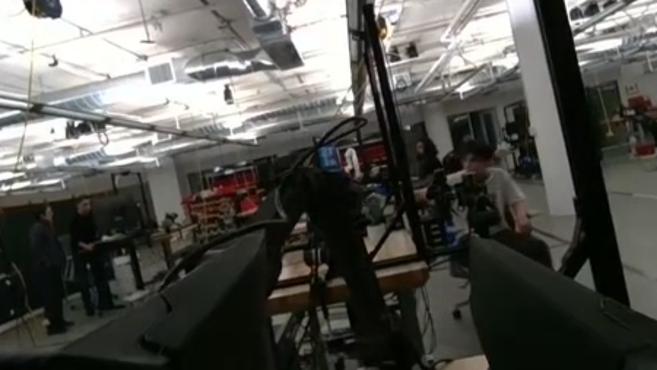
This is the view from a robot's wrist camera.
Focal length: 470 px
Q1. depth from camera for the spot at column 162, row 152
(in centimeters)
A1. Depth: 599.6 cm.

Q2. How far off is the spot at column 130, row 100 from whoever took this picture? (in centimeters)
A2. Somewhere near 584.1 cm.

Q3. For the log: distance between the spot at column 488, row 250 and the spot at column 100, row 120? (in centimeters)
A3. Estimated: 634.9 cm.

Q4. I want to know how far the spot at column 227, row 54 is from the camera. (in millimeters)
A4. 5508 mm.

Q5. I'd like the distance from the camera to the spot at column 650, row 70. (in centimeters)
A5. 548.6 cm.

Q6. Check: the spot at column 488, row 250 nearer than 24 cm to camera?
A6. yes

